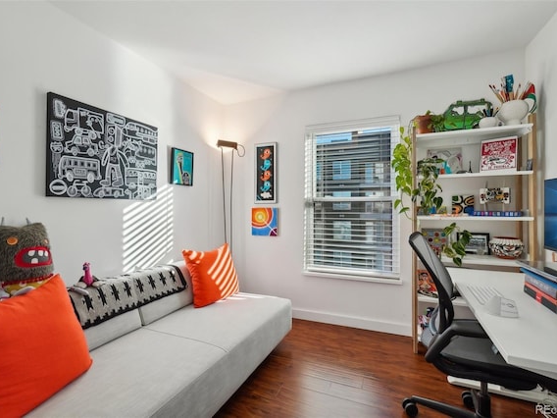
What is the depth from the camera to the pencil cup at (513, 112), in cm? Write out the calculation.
Edge pixels: (497, 113), (528, 113)
Physical size across the line of sight ~ 22.9 cm
Size in pixels = 528 - 497 = 31 px
Focal length ~ 270 px
Distance from the camera = focal length * physical size / size in pixels = 270 * 22.9 / 31 = 199.5 cm
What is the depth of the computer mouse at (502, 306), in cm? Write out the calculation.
Edge pixels: (486, 305), (518, 310)
Physical size across the line of sight ~ 14.0 cm
Size in pixels = sqrt((518 - 486)**2 + (310 - 305)**2) = 32 px
Distance from the camera = focal length * physical size / size in pixels = 270 * 14.0 / 32 = 118.1 cm
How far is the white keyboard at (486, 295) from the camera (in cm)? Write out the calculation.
Edge pixels: (468, 292), (502, 296)
Physical size across the line of sight ~ 19.0 cm
Size in pixels = sqrt((502 - 468)**2 + (296 - 292)**2) = 34 px
Distance from the camera = focal length * physical size / size in pixels = 270 * 19.0 / 34 = 150.9 cm
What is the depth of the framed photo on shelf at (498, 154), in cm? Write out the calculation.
Edge pixels: (479, 154), (517, 154)
Physical size across the line of sight ~ 29.5 cm
Size in pixels = 517 - 479 = 38 px
Distance from the camera = focal length * physical size / size in pixels = 270 * 29.5 / 38 = 209.6 cm
